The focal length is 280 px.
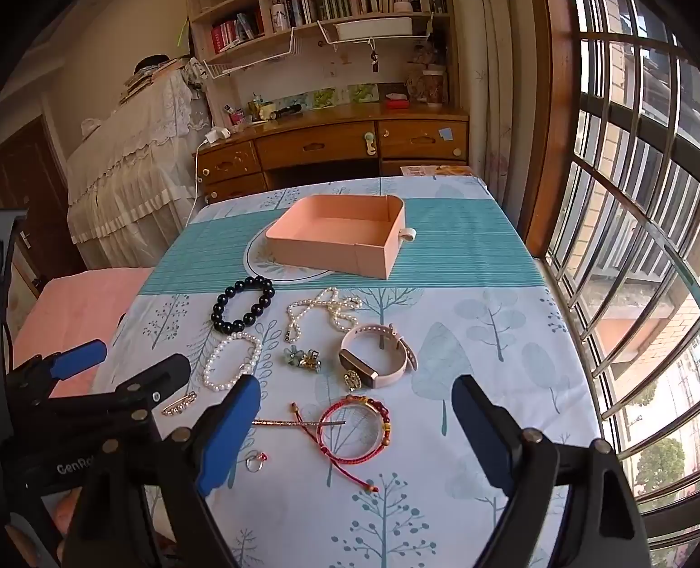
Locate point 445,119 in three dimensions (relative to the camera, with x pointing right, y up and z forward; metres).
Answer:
(0.331, 0.590, 0.816)

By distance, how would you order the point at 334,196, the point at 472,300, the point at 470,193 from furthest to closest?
the point at 470,193
the point at 334,196
the point at 472,300

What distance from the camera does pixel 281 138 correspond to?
0.969 m

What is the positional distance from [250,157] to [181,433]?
119.1 centimetres

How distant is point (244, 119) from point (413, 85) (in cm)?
89.6

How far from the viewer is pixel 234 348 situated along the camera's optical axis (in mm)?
293

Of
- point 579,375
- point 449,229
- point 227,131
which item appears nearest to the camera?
point 579,375

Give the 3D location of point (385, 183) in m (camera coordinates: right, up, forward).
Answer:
(0.071, 0.207, 0.541)

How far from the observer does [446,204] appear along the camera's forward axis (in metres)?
0.453

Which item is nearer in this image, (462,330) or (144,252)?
(462,330)

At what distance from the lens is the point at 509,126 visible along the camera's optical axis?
73.0cm

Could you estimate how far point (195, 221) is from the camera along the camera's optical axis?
583 mm

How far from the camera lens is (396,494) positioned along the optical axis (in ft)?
0.542

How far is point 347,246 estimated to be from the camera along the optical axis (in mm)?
321

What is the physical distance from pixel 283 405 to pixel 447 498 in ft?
0.548

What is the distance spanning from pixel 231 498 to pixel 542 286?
41.1cm

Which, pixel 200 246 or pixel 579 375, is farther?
pixel 200 246

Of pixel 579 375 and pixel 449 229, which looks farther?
pixel 449 229

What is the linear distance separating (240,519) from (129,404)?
16.5 cm

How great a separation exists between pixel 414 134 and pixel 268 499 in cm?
105.8

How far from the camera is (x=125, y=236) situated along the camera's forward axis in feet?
4.124

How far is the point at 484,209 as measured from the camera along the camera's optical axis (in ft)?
1.409

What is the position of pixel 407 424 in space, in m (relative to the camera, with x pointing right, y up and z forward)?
(0.048, -0.118, 0.207)
